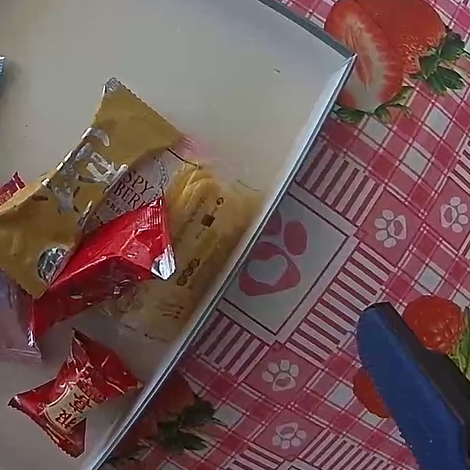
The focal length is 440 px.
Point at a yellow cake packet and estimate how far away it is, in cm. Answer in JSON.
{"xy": [34, 232], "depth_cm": 17.8}
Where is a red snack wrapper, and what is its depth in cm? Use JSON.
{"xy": [93, 377], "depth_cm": 19.5}
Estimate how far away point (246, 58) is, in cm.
21.4
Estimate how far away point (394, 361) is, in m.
0.085
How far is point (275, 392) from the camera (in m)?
0.211
